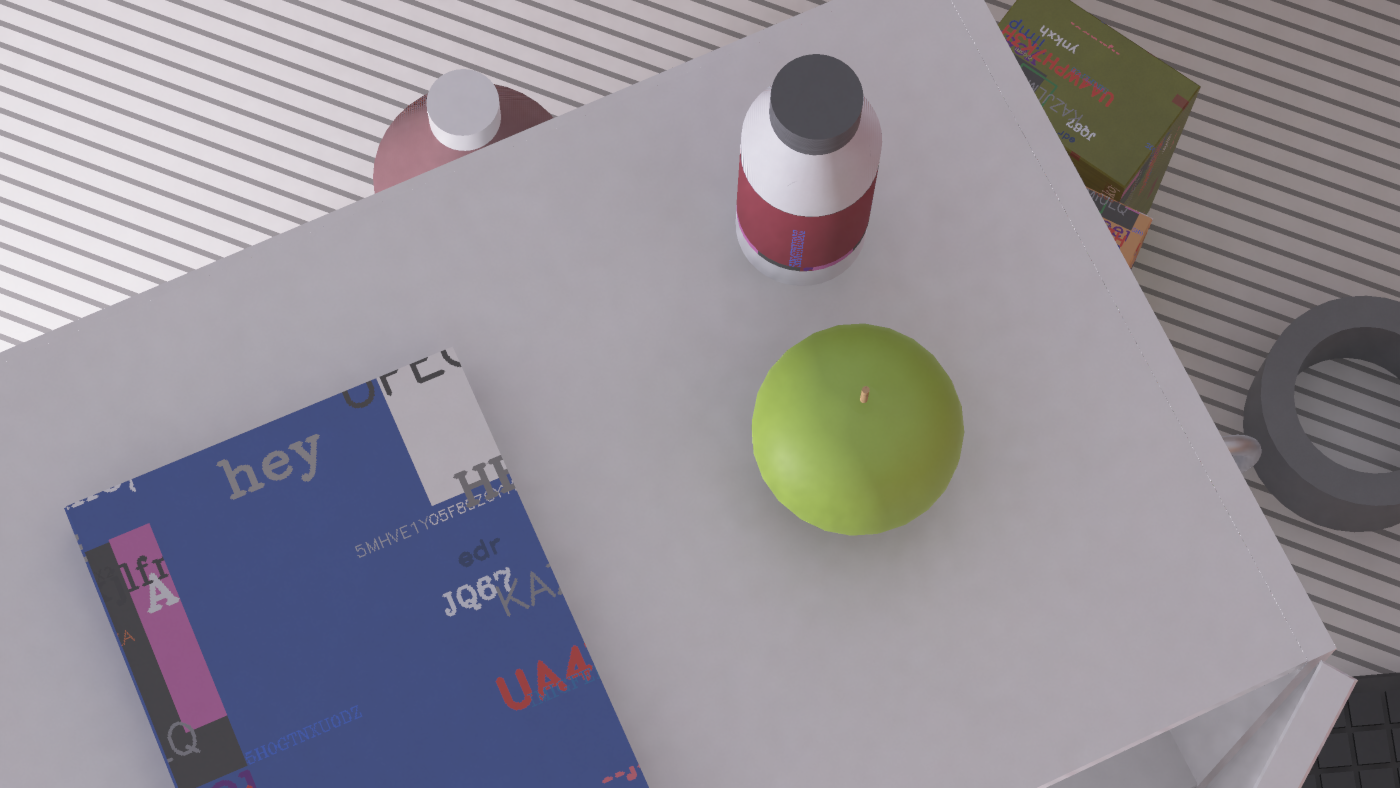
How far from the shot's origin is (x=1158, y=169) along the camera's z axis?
1.49 meters

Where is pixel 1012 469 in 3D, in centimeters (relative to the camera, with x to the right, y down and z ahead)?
(10.9, 2.6, 106.0)

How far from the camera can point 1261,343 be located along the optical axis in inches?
61.40

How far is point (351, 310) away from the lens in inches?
42.32

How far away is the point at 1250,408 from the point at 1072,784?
1.113ft

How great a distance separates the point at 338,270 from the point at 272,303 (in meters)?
0.03

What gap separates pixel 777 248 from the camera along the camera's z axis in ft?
3.45

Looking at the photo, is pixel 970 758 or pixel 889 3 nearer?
pixel 970 758

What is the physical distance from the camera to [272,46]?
1.60 metres

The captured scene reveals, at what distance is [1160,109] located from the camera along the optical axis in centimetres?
142.5

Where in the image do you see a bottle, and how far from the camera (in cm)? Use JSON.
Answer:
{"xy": [807, 172], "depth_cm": 99.5}

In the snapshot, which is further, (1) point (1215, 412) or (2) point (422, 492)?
(1) point (1215, 412)

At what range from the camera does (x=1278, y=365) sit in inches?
59.26

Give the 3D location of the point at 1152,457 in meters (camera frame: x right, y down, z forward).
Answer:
(0.158, 0.022, 1.062)

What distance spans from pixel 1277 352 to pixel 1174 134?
0.424 feet

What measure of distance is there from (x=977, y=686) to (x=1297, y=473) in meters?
0.50

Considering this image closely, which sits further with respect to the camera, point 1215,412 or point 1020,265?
point 1215,412

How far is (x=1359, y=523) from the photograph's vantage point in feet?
4.97
